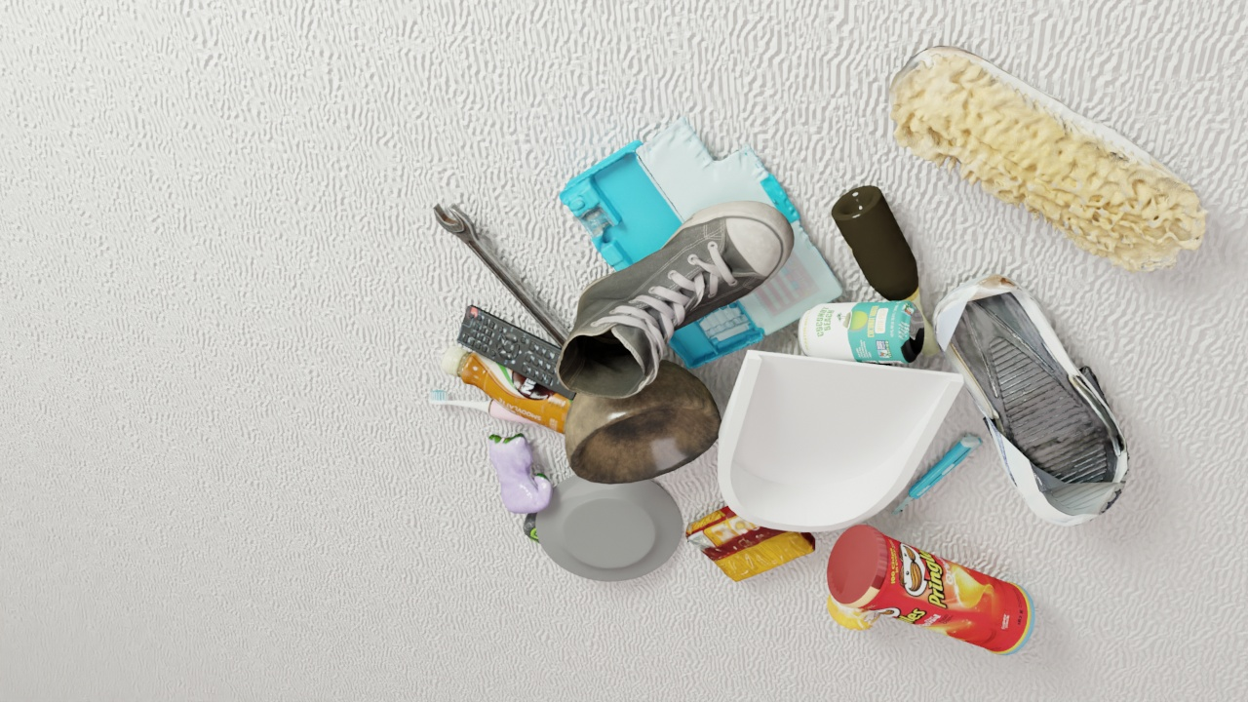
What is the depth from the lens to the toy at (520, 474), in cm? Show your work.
Opposite edges: (510, 436), (533, 513)
Physical size parallel to the image plane ≈ 9.5 cm
Size in the image = √((533 - 510)² + (513 - 436)²) = 80 px
Focal length ≈ 890 px
Depth = focal length · physical size / size in the image = 890 · 9.5 / 80 = 105.7 cm
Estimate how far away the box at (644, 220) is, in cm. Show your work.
Opposite edges: (635, 141), (758, 342)
Physical size parallel to the image plane ≈ 22.0 cm
Size in the image = √((758 - 635)² + (342 - 141)²) = 236 px
Depth = focal length · physical size / size in the image = 890 · 22.0 / 236 = 83.0 cm
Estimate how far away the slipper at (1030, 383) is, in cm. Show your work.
Opposite edges: (973, 280), (1100, 515)
Physical size parallel to the image plane ≈ 24.8 cm
Size in the image = √((1100 - 973)² + (515 - 280)²) = 267 px
Depth = focal length · physical size / size in the image = 890 · 24.8 / 267 = 82.7 cm
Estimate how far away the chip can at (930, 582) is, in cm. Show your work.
Opposite edges: (828, 562), (1025, 642)
Physical size parallel to the image plane ≈ 22.7 cm
Size in the image = √((1025 - 828)² + (642 - 562)²) = 213 px
Depth = focal length · physical size / size in the image = 890 · 22.7 / 213 = 94.8 cm
